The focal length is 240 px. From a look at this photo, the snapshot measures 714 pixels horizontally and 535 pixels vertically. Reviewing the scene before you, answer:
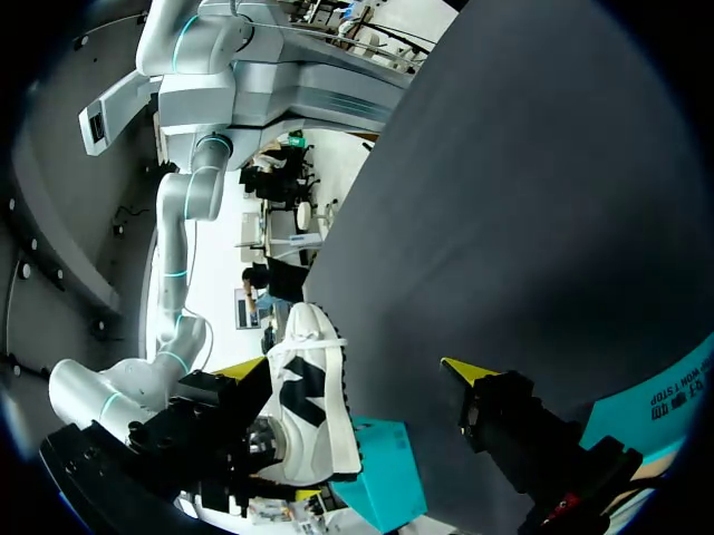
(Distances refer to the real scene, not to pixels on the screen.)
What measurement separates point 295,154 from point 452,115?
3953 millimetres

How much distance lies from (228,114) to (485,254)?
665mm

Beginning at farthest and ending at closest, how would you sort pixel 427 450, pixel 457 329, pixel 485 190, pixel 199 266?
pixel 199 266, pixel 427 450, pixel 457 329, pixel 485 190

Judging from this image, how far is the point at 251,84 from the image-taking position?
0.417 metres

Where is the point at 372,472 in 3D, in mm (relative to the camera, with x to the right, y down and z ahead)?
(37, 438, 381)

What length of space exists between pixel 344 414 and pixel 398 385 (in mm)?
280

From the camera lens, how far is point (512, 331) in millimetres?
261

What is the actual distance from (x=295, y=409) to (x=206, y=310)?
129.16 inches

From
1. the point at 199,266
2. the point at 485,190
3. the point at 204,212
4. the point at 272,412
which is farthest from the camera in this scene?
the point at 199,266

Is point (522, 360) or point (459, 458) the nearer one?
point (522, 360)

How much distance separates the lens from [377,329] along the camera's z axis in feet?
1.904

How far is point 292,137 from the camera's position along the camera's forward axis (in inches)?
157.11

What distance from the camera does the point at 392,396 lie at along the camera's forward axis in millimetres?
520

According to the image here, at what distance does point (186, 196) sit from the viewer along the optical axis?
0.448 m

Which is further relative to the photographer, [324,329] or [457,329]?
[457,329]

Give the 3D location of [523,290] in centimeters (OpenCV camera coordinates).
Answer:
(21.8, 2.2, 24.8)

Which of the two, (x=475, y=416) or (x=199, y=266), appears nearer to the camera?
(x=475, y=416)

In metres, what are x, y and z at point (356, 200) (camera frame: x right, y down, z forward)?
(0.004, -0.210, 0.654)

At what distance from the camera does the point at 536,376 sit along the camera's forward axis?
0.719ft

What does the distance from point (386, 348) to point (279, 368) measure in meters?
0.318

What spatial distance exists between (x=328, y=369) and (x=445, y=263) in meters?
0.251

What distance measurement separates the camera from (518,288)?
0.256m

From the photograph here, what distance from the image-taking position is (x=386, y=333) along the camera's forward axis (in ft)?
1.778
